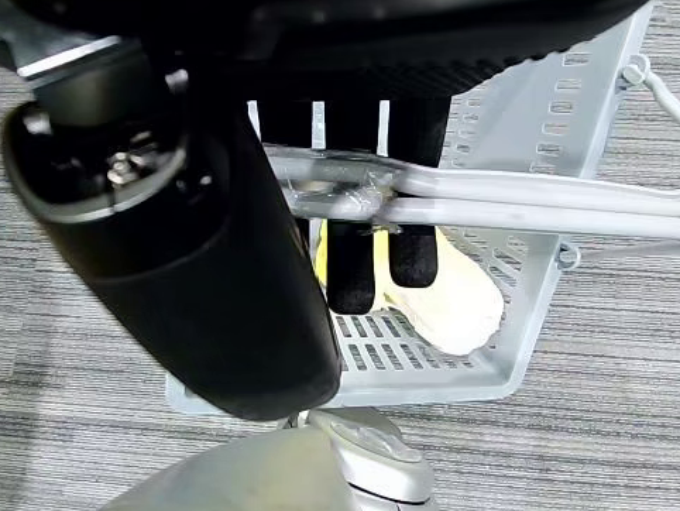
How much more remote from the camera is point <584, 208> than point <199, 196>?
[A] 3.8cm
[B] 5.6cm
[C] 1.8cm
[D] 2.6cm
[B]
Tell me the distance from the viewpoint to point <628, 230>.
[A] 20.4cm
[B] 11.0cm
[C] 3.2cm
[D] 6.0cm
[B]
Would you say point <411, 81> or point <541, 384> is farther from the camera?
[A] point <411, 81>
[B] point <541, 384>
[B]
What's the length of the vector from point <541, 384> to point <96, 403>?
[A] 61.4cm
[B] 121.7cm
[C] 30.9cm
[D] 241.3cm
[A]
Determine the distance from point <411, 81> to point <199, 196>.
[A] 4.2cm
[B] 2.0cm
[A]
